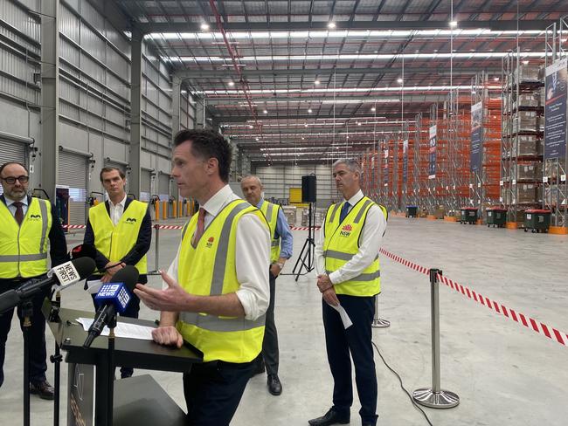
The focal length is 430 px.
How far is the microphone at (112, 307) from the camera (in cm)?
131.5
